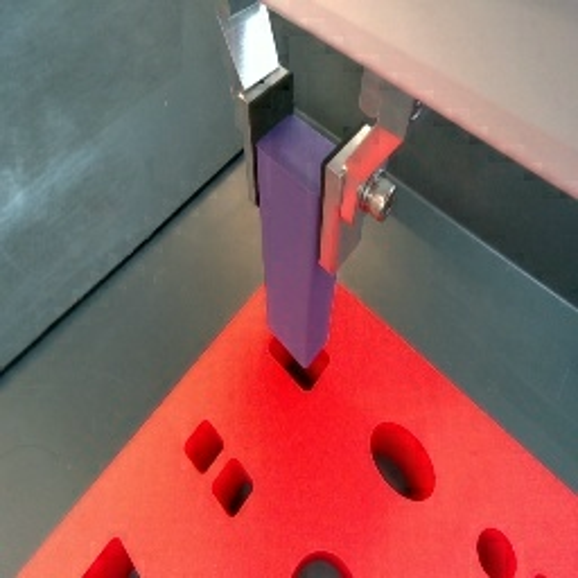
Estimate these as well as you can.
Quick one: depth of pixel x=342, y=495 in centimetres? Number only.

18.6

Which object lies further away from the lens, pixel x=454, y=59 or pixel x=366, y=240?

pixel x=366, y=240

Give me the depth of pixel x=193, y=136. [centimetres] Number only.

34.9

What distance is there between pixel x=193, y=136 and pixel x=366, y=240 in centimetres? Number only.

18.6

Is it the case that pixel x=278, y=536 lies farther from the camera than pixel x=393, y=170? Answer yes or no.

no

